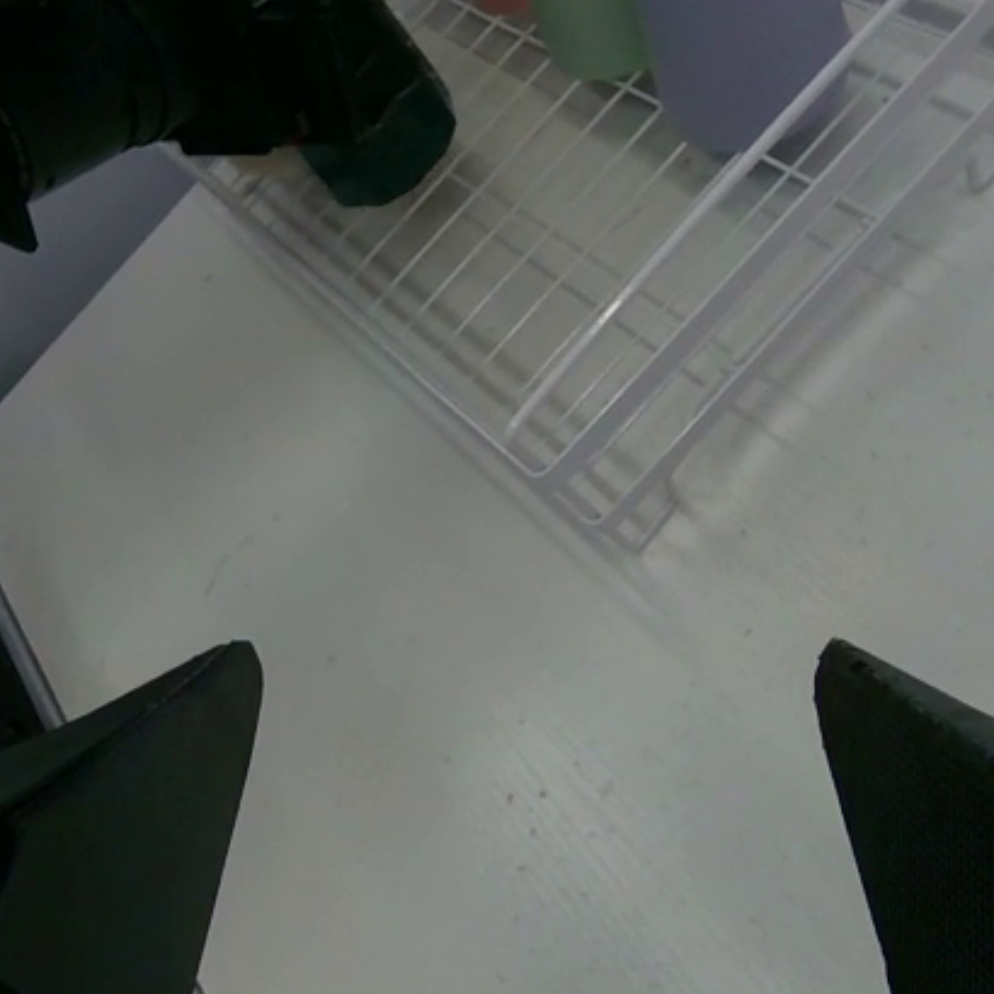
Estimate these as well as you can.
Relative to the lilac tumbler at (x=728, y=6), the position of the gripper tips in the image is lower.
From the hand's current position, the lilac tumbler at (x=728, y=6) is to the right.
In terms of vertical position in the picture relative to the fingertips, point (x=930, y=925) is further down.
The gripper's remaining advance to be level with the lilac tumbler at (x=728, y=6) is 298 mm.
